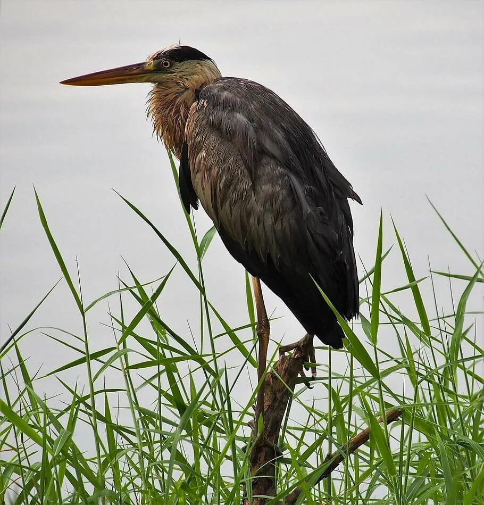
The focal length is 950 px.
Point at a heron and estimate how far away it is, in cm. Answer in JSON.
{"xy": [255, 188], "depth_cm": 138.8}
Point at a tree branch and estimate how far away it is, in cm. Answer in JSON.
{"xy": [344, 452], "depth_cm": 108.5}
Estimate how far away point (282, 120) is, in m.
1.420
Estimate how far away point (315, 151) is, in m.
1.429
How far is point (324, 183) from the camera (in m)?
1.396
